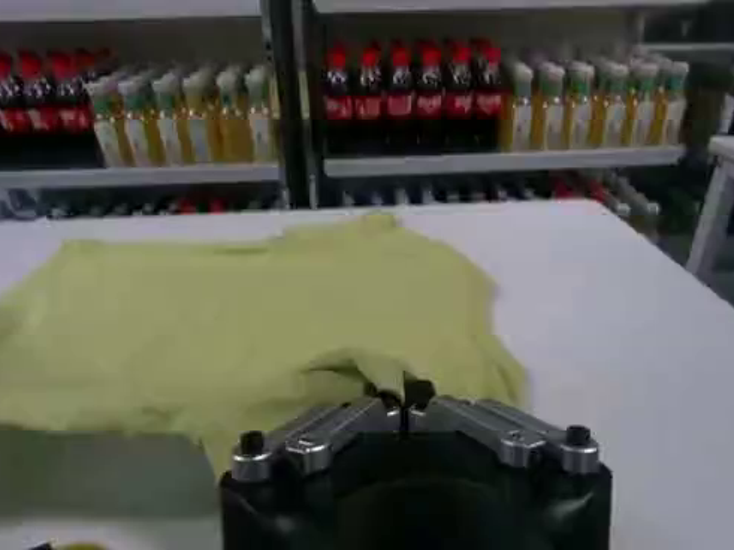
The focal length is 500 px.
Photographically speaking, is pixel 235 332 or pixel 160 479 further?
pixel 235 332

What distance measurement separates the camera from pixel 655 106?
115.9 cm

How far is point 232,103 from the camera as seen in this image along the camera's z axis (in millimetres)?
1183

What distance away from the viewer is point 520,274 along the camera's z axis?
546 millimetres

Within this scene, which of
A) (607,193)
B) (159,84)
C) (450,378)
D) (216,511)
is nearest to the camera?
(216,511)

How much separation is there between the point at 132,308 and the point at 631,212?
48.88 inches

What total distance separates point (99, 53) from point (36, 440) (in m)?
1.279

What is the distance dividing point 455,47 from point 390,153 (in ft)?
0.949

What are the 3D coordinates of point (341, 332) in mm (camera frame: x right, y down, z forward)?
(-23, 53, 453)

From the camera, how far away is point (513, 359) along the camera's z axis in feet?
1.349

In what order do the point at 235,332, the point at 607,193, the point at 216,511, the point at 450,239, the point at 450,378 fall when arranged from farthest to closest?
the point at 607,193, the point at 450,239, the point at 235,332, the point at 450,378, the point at 216,511

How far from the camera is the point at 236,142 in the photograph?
1213 mm

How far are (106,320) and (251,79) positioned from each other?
2.760ft

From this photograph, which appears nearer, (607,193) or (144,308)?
(144,308)

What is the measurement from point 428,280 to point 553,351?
0.527ft

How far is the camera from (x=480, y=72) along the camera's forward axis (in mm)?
1148

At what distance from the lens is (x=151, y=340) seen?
0.450 meters

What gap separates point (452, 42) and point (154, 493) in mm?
1189

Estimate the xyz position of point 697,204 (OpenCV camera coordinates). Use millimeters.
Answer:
(828, -178, 1201)

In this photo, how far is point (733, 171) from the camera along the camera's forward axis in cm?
100.5

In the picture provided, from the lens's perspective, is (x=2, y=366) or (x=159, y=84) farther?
(x=159, y=84)

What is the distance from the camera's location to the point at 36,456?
342 millimetres

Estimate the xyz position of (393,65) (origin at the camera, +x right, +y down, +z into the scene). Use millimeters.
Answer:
(63, -485, 1150)
